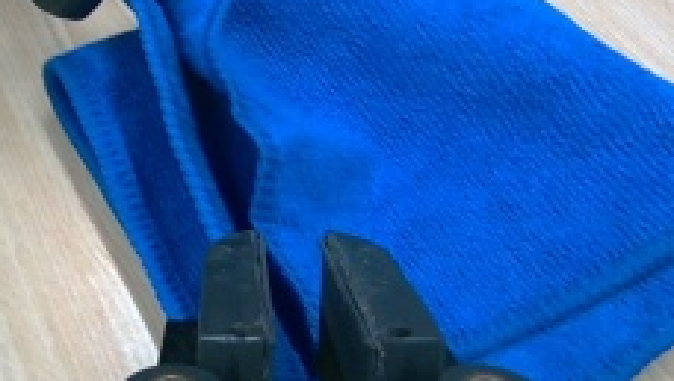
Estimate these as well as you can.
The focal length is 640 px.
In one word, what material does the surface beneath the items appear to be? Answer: Wood
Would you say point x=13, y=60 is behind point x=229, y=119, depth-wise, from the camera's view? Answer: Yes
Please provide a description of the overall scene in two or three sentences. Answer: A folded bright blue cloth with stitched edges lies on a light wood-grain surface. Two dark gripper fingers extend into the view from the bottom edge, over the cloth. Part of another dark object is visible at the top left corner.
